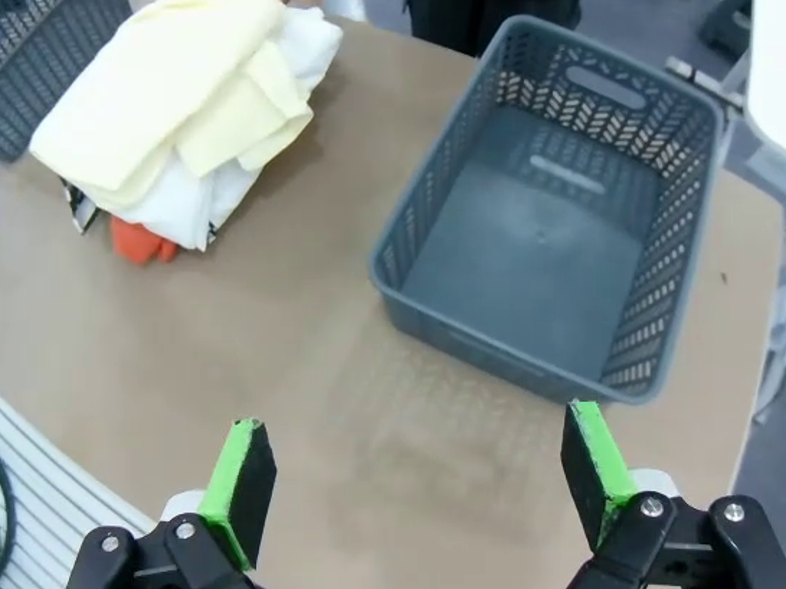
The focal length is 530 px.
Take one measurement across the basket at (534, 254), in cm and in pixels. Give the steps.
Actual size: about 22.3 cm
Edges: (429, 156), (691, 275)
Apparent size = sqrt((691 - 429)^2 + (275 - 156)^2) = 288 px
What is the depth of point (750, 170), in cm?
162.4
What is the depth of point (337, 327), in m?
0.47
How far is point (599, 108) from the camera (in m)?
0.50
